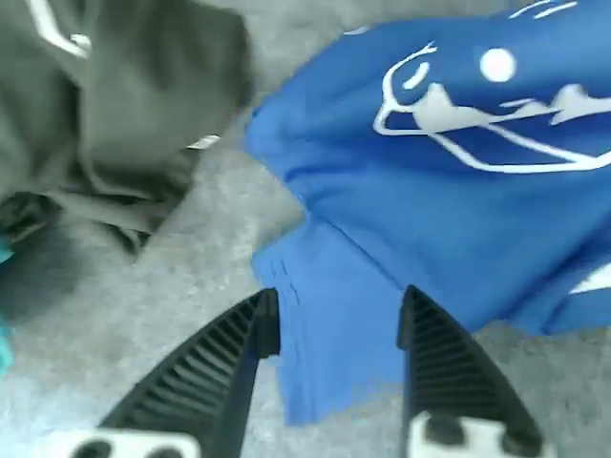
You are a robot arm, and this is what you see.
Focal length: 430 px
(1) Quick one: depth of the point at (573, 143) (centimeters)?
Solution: Around 20.9 cm.
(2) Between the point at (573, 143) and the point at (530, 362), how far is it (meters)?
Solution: It comes to 0.114 m.
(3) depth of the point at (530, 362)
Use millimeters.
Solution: About 228 mm.
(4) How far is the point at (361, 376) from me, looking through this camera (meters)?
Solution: About 0.239 m from the camera.
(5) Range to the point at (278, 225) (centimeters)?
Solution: Maybe 23.4 cm.
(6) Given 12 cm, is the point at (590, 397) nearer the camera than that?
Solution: No.
